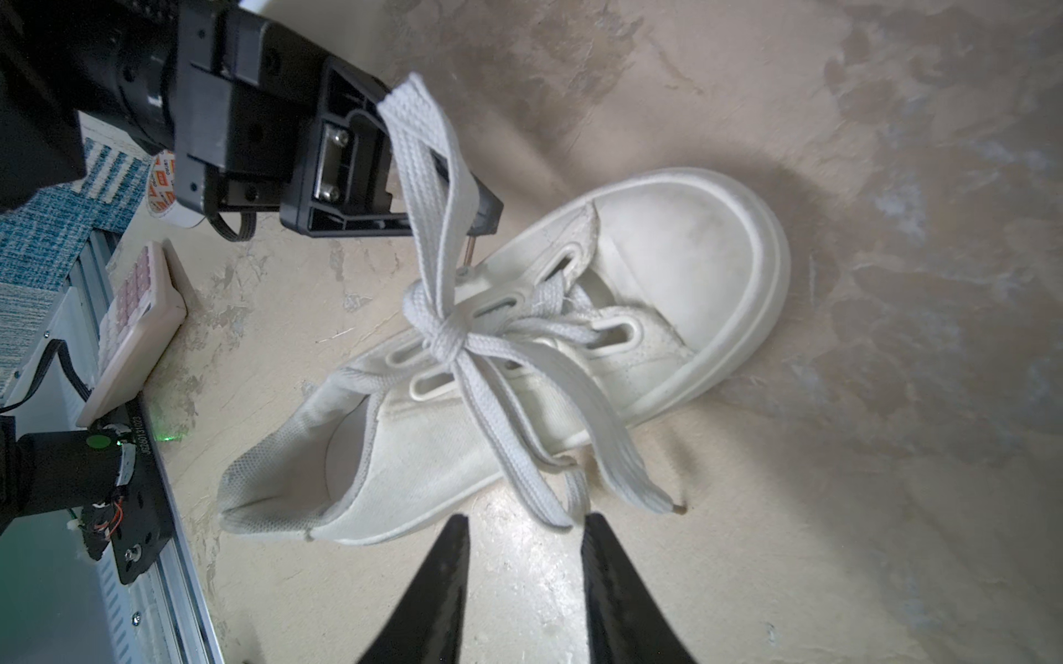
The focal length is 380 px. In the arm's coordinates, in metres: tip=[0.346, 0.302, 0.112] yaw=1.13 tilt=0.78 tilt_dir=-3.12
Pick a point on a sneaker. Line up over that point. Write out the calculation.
Sneaker: pixel (610, 314)
Where the gripper would land: (603, 480)
Gap right in the picture ≈ 0.018 m
Gap up in the picture ≈ 0.063 m
Picture right, in the arm's axes = (cos(yaw), sin(yaw)) = (cos(1.13), sin(1.13)) = (0.427, 0.904)
Picture up, in the arm's axes = (-sin(yaw), cos(yaw)) = (-0.904, 0.427)
Move = gap right × picture right + gap up × picture up = 0.018 × (0.427, 0.904) + 0.063 × (-0.904, 0.427) = (-0.049, 0.043) m
Goal = tip + move = (0.346, 0.302) + (-0.049, 0.043) = (0.297, 0.345) m
Distance to move = √((-0.049)² + 0.043²) = 0.065 m
Already lined up (within 0.02 m)? 0.065 ≥ 0.02, so no
